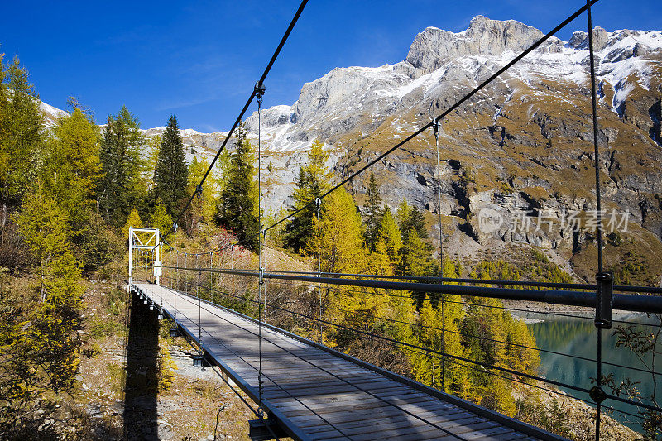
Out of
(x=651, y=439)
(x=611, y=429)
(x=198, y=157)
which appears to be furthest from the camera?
(x=198, y=157)

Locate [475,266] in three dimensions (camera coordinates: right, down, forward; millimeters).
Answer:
(17979, 5770, 49906)

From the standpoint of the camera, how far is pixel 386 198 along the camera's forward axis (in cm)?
5875

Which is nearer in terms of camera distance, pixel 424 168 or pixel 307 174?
pixel 307 174

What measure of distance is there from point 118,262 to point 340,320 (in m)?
10.7

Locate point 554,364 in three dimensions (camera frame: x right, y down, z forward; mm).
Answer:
(14110, 9110, 25359)

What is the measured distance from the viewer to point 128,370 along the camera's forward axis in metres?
10.4

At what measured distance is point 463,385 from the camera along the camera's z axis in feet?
42.3

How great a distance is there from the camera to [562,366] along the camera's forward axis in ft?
80.3

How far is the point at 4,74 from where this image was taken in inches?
530

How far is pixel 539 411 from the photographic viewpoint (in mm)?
13688

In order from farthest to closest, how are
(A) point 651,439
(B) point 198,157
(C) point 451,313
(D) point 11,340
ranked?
(B) point 198,157
(C) point 451,313
(D) point 11,340
(A) point 651,439

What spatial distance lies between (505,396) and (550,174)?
234ft

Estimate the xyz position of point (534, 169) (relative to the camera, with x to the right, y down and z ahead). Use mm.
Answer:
(38900, -9824, 76750)

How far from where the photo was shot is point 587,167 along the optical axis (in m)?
76.9

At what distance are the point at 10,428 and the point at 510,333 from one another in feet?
56.7

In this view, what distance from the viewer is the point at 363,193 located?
5953 cm

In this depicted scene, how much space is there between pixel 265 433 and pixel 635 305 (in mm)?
1812

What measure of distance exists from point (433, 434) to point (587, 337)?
34.9 m

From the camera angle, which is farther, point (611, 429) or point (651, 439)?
point (611, 429)

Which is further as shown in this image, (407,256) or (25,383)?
(407,256)

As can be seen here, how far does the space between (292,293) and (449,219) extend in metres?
53.7

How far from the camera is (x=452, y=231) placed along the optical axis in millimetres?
59438
